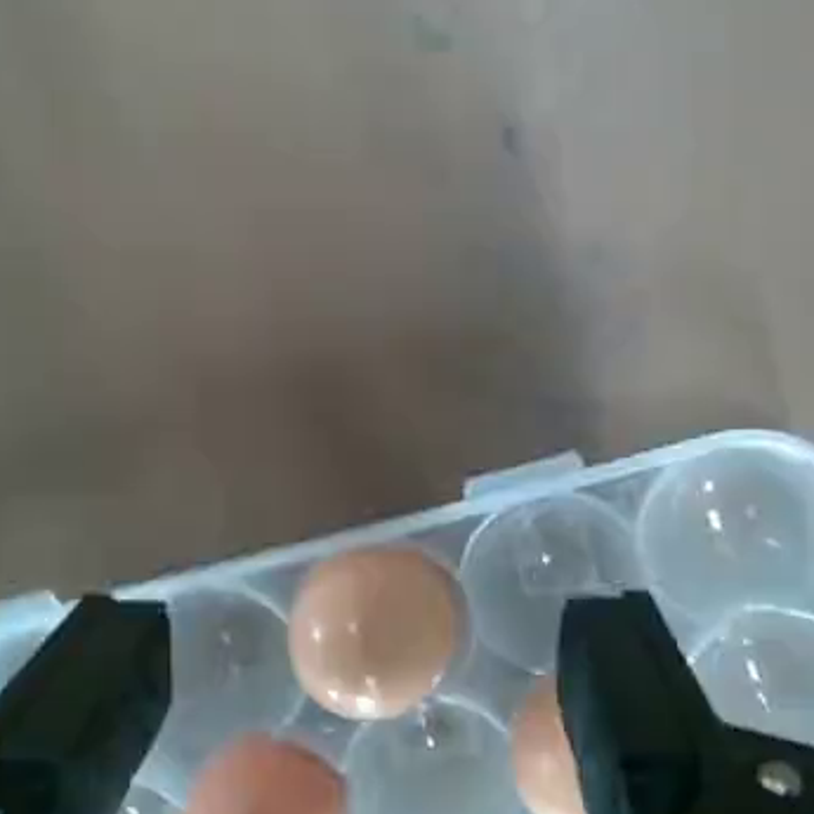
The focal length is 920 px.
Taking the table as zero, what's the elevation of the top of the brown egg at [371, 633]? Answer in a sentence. Measured up from the table, the highest point of the brown egg at [371, 633] is at 0.052 m.
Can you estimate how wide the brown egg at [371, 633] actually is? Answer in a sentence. The real-world width of the brown egg at [371, 633] is close to 0.043 m.
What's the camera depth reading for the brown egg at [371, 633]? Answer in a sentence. The camera depth at the brown egg at [371, 633] is 0.222 m.
